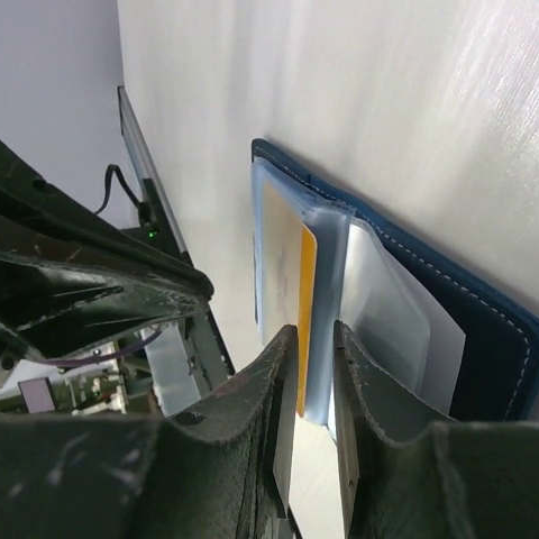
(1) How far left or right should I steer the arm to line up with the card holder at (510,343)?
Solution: Roughly 4.3 cm to the right.
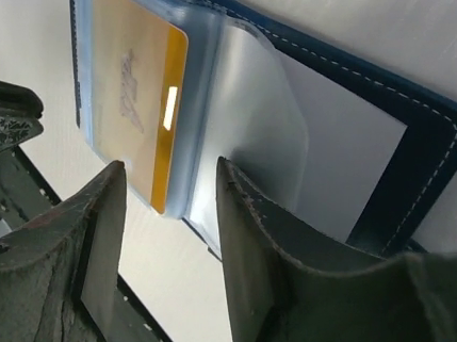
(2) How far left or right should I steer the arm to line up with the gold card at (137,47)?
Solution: Roughly 1.2 cm to the left.
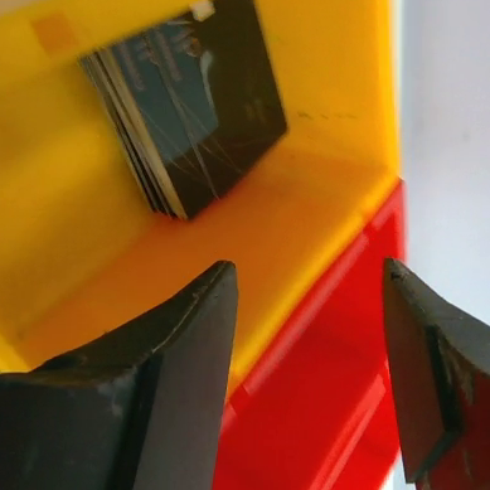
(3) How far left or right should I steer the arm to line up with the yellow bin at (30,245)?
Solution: Roughly 9.6 cm to the left.
